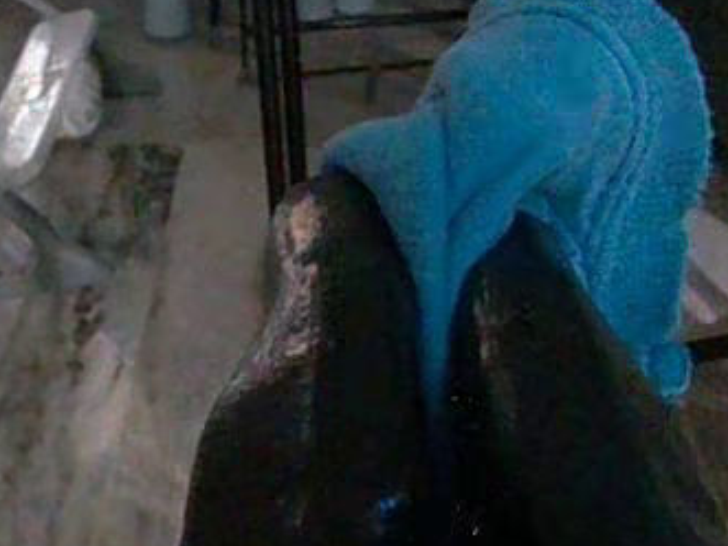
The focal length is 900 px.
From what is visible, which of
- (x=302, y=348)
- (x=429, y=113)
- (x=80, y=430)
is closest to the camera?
(x=302, y=348)

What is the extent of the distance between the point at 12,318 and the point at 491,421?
98.4 cm

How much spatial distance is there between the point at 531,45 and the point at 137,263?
0.99 metres

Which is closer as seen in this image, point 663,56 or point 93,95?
point 663,56

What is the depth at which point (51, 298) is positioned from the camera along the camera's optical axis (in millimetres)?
991

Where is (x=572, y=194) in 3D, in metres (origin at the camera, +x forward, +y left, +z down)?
(0.085, -0.020, -0.008)

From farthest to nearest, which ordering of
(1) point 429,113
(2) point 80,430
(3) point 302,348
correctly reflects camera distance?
(2) point 80,430 > (1) point 429,113 > (3) point 302,348

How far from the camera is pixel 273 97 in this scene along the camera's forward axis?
746 millimetres

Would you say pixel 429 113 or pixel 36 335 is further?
pixel 36 335

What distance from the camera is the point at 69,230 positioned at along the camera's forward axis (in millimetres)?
1070

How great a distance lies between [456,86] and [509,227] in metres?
0.02

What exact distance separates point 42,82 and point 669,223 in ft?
3.25

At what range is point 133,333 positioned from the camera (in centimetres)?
96.7

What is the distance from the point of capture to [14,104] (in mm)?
967

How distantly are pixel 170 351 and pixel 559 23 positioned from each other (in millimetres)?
899

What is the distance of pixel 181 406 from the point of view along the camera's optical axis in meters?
0.91

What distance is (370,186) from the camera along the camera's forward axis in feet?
0.26

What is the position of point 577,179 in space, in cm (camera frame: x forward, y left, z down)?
(8.5, -2.0, -0.9)

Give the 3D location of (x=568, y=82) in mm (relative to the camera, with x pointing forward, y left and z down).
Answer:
(84, -20, -18)

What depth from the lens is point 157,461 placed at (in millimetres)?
864

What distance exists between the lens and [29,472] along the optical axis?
845mm
